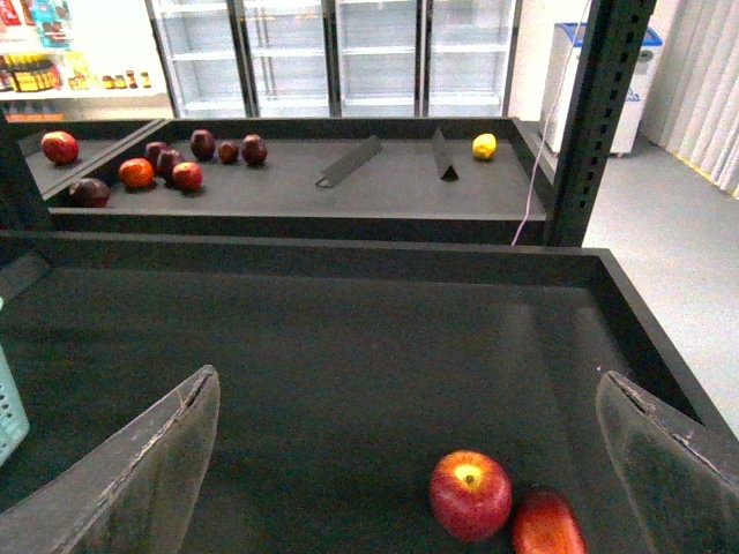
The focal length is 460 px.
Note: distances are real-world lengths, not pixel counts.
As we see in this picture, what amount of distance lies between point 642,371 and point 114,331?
795mm

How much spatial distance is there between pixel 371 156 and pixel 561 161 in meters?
0.72

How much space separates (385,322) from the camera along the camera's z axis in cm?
75.0

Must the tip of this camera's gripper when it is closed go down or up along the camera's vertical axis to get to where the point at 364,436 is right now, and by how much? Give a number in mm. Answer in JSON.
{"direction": "down", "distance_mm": 168}

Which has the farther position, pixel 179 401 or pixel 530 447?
pixel 530 447

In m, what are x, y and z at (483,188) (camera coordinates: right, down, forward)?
(0.289, -0.240, 1.173)

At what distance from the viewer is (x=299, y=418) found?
592 millimetres

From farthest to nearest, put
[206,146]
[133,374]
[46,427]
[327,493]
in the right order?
[206,146] > [133,374] > [46,427] > [327,493]

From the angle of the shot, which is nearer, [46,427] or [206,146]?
[46,427]

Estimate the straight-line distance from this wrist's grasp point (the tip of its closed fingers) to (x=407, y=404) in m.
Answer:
0.53

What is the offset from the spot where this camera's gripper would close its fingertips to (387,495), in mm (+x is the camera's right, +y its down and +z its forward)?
(11, 209, 396)

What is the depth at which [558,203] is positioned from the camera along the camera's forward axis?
31.95 inches

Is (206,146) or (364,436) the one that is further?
(206,146)

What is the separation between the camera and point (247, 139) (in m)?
1.35

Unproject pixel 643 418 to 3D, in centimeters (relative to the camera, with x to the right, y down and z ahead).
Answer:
(5.1, 2.5, 8.4)

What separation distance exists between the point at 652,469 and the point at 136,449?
0.09 metres

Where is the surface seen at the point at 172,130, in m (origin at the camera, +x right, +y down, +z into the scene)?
(-0.676, -0.520, 1.567)

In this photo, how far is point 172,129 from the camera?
156.7 cm

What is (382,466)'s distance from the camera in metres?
0.53

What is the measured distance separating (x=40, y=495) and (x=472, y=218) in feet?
2.88

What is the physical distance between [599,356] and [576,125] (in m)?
0.36

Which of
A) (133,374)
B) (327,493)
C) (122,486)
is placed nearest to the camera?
(122,486)

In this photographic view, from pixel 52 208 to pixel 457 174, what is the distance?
98.0cm

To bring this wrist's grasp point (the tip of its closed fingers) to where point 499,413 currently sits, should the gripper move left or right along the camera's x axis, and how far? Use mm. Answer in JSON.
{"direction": "right", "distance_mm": 160}

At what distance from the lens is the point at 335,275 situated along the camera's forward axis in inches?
33.93

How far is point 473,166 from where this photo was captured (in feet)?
4.30

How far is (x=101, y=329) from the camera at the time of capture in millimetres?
746
